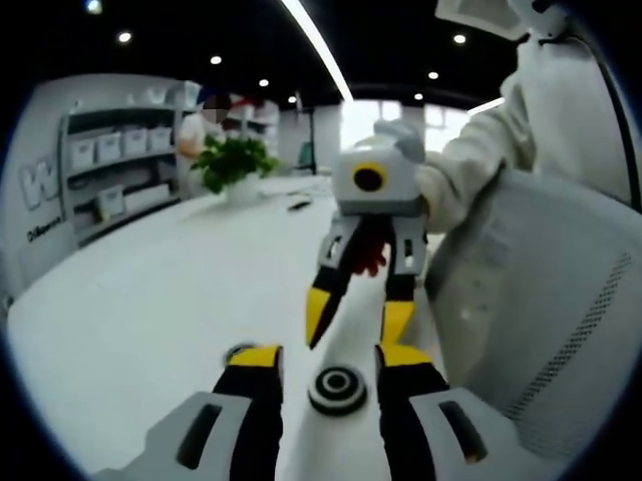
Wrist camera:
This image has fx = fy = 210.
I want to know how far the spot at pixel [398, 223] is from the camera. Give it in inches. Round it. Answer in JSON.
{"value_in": 7}

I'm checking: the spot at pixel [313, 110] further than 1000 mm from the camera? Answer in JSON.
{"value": true}

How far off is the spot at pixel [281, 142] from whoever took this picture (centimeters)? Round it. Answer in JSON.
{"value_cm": 452}

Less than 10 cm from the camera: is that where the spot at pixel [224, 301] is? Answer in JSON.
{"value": false}

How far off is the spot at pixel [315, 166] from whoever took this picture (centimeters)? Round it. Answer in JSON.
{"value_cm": 205}

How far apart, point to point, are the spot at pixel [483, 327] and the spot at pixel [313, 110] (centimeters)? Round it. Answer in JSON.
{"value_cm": 232}

